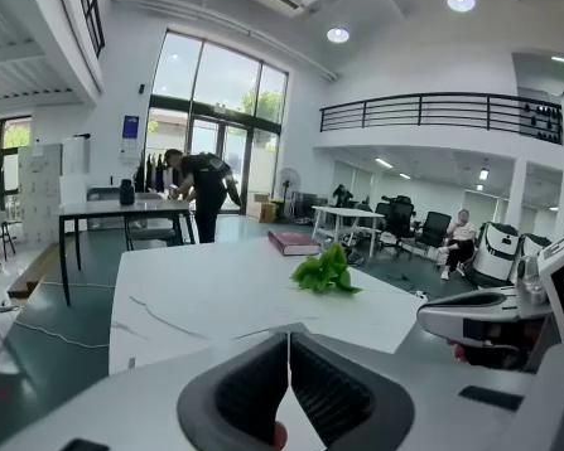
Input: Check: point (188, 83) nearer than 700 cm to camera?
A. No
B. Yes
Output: B
